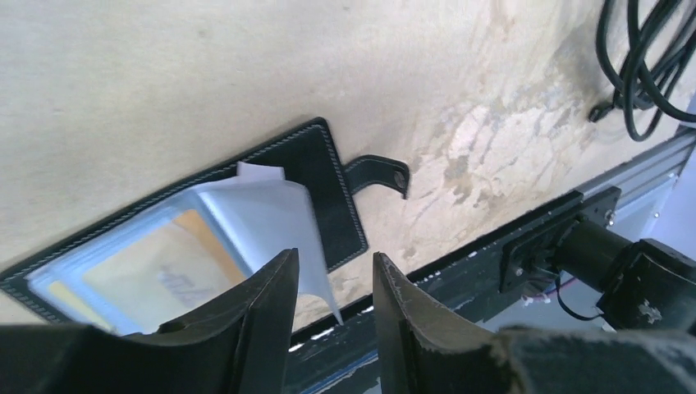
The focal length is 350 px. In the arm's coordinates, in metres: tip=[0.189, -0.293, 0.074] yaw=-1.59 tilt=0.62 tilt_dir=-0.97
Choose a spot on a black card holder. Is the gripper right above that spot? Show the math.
Black card holder: at (300, 152)
Where the gripper would land: (288, 205)
Offset right in the image ≈ 0.011 m
Offset up in the image ≈ 0.025 m
Image right, in the arm's axes = (cos(yaw), sin(yaw)) = (cos(-1.59), sin(-1.59)) = (-0.019, -1.000)
Image up, in the arm's axes = (-sin(yaw), cos(yaw)) = (1.000, -0.019)
Move = offset right × image right + offset up × image up = 0.011 × (-0.019, -1.000) + 0.025 × (1.000, -0.019) = (0.025, -0.011) m
New position = tip + move = (0.189, -0.293) + (0.025, -0.011) = (0.214, -0.304) m
Length of the move = √(0.025² + (-0.011)²) = 0.027 m
Lined up (within 0.02 m)? 0.027 ≥ 0.02, so no
